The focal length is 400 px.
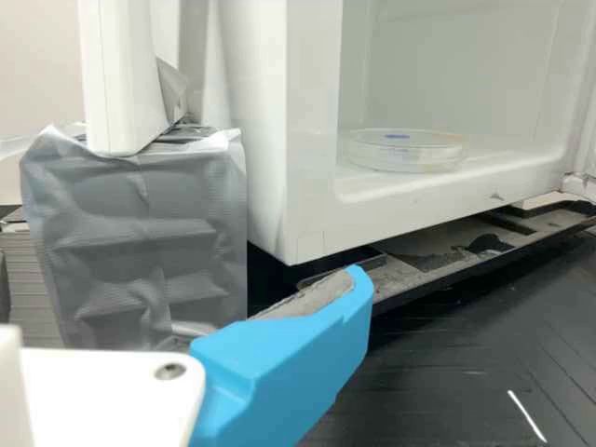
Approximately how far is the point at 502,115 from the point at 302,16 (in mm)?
307

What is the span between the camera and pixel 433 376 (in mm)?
212

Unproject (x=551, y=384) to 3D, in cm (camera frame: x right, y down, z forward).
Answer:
(12.7, 8.2, 20.8)

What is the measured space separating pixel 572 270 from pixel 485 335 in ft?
0.42

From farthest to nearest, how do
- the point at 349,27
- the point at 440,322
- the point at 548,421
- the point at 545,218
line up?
the point at 349,27, the point at 545,218, the point at 440,322, the point at 548,421

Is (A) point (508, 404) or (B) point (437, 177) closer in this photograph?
(A) point (508, 404)

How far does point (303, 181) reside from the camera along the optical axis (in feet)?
0.74

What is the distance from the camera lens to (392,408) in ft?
0.63

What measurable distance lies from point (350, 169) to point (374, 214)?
6.0 centimetres

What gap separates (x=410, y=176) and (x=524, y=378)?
145 millimetres

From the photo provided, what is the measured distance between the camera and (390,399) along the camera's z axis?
7.76 inches

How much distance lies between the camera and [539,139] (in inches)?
15.42

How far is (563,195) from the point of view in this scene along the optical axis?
0.38 m

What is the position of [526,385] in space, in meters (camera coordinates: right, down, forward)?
(0.114, 0.082, 0.208)

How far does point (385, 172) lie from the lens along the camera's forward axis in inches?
11.87

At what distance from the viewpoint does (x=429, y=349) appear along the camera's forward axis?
0.23 metres

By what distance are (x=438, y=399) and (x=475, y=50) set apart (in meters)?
0.38

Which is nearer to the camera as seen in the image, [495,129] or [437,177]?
[437,177]

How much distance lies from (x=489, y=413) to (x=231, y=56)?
0.735 feet

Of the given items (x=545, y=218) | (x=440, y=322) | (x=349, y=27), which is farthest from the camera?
(x=349, y=27)

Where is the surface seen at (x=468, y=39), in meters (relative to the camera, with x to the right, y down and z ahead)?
(0.179, -0.197, 0.440)

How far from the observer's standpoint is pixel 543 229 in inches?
13.46
